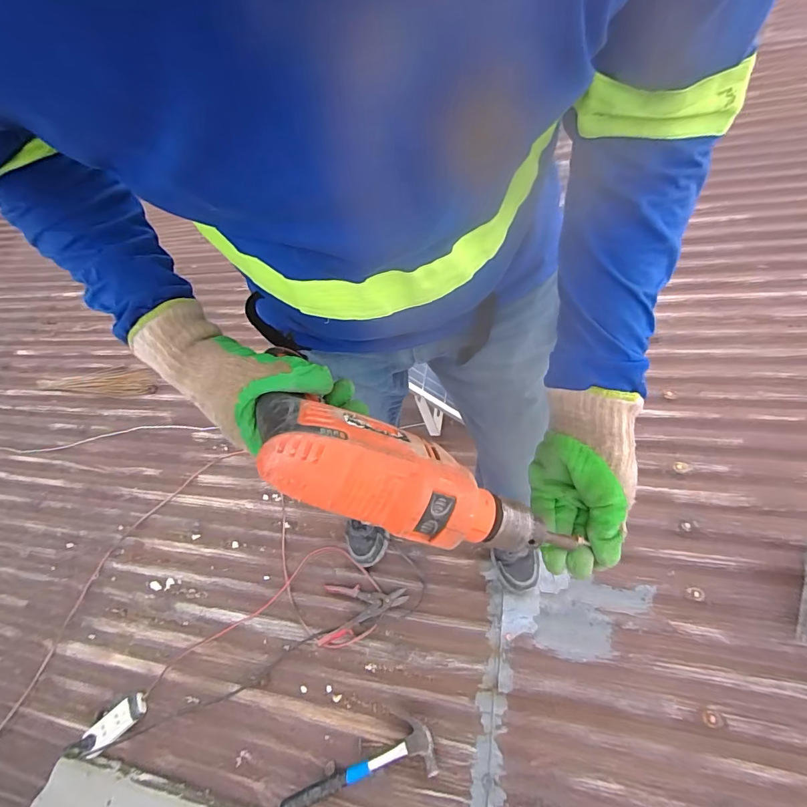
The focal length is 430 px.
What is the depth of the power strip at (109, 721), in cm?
105.9
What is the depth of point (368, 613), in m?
1.07
